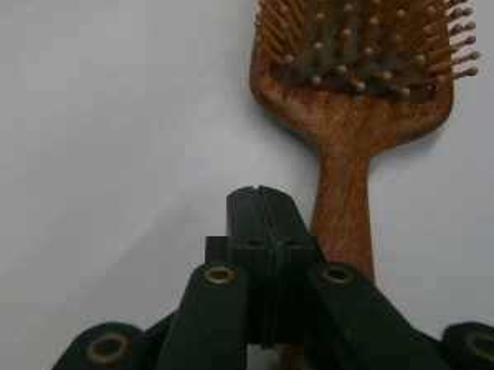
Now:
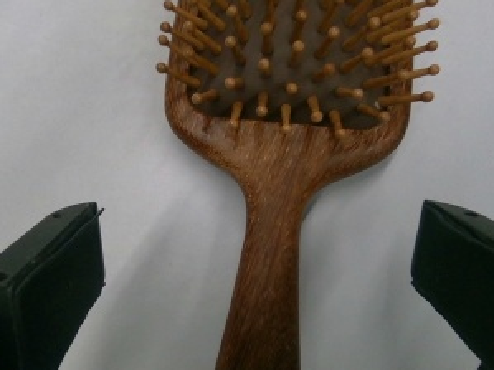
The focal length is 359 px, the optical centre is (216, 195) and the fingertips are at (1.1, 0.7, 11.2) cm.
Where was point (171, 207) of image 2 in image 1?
[246, 166]
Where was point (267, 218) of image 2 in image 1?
[341, 163]
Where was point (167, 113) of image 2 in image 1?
[252, 84]
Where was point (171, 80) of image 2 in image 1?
[256, 60]
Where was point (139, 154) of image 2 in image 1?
[219, 125]
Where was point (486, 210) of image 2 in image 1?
out of view
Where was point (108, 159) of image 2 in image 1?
[192, 126]
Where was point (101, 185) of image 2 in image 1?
[186, 147]
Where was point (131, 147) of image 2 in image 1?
[212, 120]
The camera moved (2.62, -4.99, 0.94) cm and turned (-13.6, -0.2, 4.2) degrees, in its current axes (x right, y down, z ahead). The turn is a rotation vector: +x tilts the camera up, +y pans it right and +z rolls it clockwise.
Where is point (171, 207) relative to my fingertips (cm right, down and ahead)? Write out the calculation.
Same point in image 1: (246, 166)
Lens distortion: small
Corrected for the turn = (246, 166) rotated by (13.6, 0.2, -4.2) degrees = (243, 75)
Shift in y = 75 - 207 = -132 px
Pixels from centre = 75 - 195 = -120 px
Depth = (focal length × move down - pixels from centre × move ahead) / shift = (359 × (-4.99) - (-120) × 0.94) / (-132) = (-1791.41 - (-112.8)) / (-132) = -1678.61 / (-132) = 12.7 cm
Right of the camera = (x - centre x) × depth / focal length = (171 - 216) × 12.7 / 359 = -1.6 cm
Down from the camera = (y - centre y) × depth / focal length = (207 - 195) × 12.7 / 359 = 0.4 cm
From the fingertips = (right, down, depth) - fingertips = (-1.6, 0.4, 12.7) - (1.1, 0.7, 11.2) = (-2.7, -0.3, 1.5) cm
Between the fingers? maybe
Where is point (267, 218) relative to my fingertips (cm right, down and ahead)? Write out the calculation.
Same point in image 1: (341, 163)
Lens distortion: small
Corrected for the turn = (341, 163) rotated by (13.6, 0.2, -4.2) degrees = (343, 64)
Shift in y = 64 - 218 = -154 px
Pixels from centre = 64 - 195 = -131 px
Depth = (focal length × move down - pixels from centre × move ahead) / shift = (359 × (-4.99) - (-131) × 0.94) / (-154) = (-1791.41 - (-123.14)) / (-154) = -1668.27 / (-154) = 10.8 cm
Right of the camera = (x - centre x) × depth / focal length = (267 - 216) × 10.8 / 359 = 1.5 cm
Down from the camera = (y - centre y) × depth / focal length = (218 - 195) × 10.8 / 359 = 0.7 cm
From the fingertips = (right, down, depth) - fingertips = (1.5, 0.7, 10.8) - (1.1, 0.7, 11.2) = (0.4, 0.0, -0.4) cm
Between the fingers? yes
